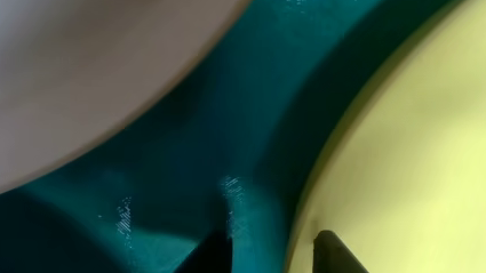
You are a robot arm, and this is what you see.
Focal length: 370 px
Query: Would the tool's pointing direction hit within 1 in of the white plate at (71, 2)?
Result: no
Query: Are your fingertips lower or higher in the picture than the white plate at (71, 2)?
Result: lower
